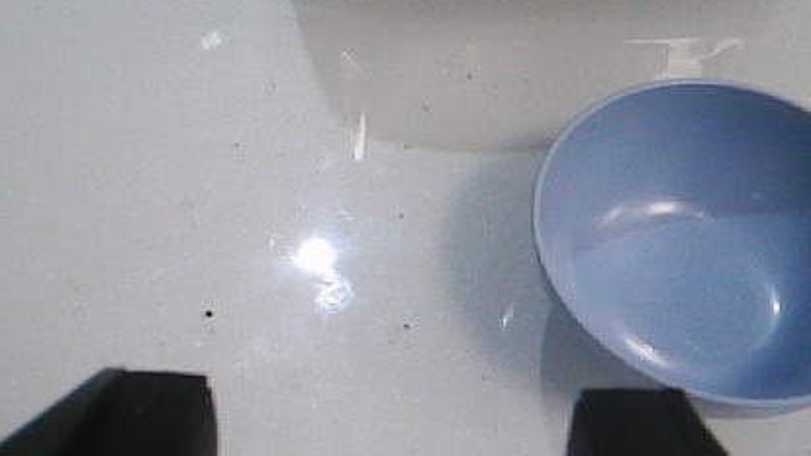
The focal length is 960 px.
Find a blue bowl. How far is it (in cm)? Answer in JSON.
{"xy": [723, 239], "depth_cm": 39.1}
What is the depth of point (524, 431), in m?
0.353
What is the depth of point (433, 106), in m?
0.436
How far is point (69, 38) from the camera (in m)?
0.455
